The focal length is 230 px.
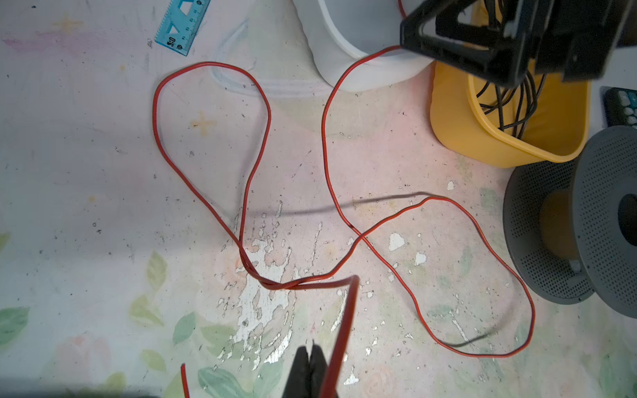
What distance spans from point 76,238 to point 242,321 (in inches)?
6.11

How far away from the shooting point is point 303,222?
0.239m

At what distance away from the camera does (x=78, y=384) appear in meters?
0.167

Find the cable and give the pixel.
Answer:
(365,236)

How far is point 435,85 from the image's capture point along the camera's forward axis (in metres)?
0.282

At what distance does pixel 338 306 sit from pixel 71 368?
232mm

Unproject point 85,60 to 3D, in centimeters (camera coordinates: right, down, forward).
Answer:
(-20.9, -11.6, 21.1)

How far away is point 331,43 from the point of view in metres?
0.218

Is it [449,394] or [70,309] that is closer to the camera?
[70,309]

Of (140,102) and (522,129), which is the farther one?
(522,129)

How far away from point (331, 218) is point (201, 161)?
139mm

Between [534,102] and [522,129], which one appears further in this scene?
[522,129]

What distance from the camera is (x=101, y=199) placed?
0.639 ft

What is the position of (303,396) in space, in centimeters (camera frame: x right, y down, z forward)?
(-0.4, 5.4, 6.3)

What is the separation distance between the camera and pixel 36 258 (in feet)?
0.573

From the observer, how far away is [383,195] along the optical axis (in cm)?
27.0

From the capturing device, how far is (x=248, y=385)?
20.0 centimetres

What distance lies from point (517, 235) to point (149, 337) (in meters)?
0.428
